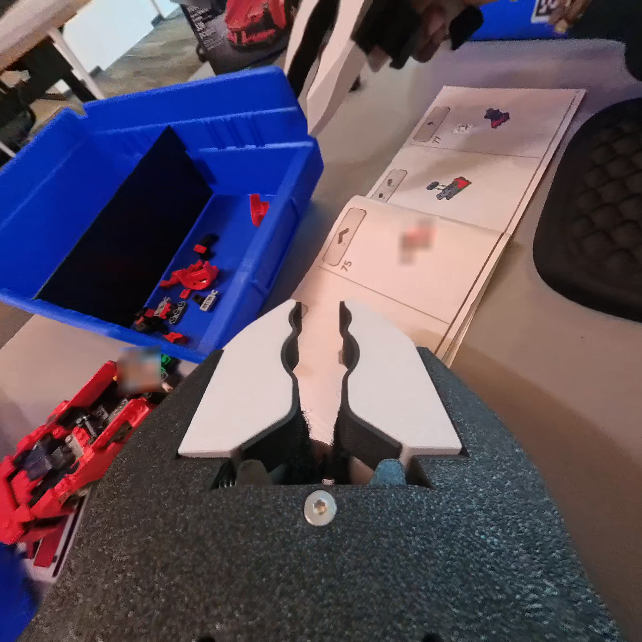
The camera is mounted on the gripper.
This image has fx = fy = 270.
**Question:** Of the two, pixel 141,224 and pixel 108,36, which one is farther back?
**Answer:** Pixel 108,36, by depth.

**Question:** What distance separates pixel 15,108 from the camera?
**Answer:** Maybe 1.063 m.

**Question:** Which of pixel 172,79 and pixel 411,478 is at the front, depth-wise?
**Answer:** Pixel 411,478 is nearer the lens.

